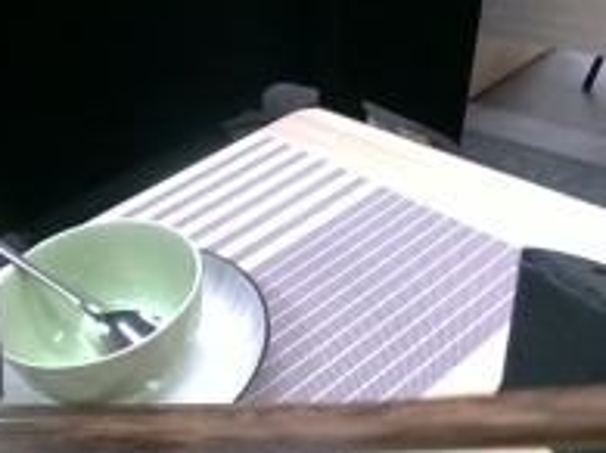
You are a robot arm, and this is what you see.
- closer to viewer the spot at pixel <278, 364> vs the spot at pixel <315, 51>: the spot at pixel <278, 364>
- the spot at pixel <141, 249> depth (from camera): 39.8 cm
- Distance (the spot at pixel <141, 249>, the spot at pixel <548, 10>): 149.9 cm
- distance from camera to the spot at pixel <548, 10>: 165.2 cm
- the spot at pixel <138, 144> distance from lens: 161.7 cm
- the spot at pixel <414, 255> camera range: 46.5 cm
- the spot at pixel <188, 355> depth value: 40.1 cm
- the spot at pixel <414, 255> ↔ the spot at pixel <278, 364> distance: 12.7 cm
